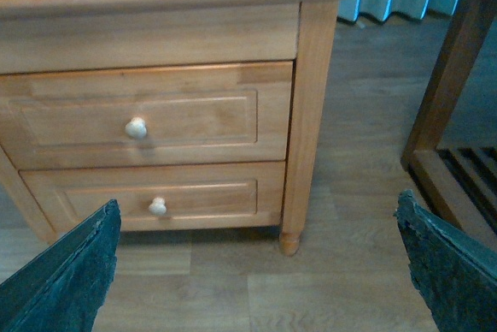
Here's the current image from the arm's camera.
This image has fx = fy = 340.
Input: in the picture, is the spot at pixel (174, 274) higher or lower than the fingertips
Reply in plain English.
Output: The spot at pixel (174, 274) is lower in the picture.
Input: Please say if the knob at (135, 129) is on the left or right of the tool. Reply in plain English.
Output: Hmm, left.
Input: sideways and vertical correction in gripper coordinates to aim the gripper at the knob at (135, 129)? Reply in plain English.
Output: The alignment correction needed for the knob at (135, 129) in the gripper's frame is 11.6 cm left and 13.3 cm down.
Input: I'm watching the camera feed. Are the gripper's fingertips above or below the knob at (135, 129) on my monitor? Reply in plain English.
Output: In the picture, the gripper's fingertips are below the knob at (135, 129).
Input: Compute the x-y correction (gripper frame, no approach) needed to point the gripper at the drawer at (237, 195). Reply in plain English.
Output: Move the gripper 1.1 cm right and 26.5 cm down.
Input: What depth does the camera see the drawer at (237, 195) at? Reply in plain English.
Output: Roughly 50.5 cm.
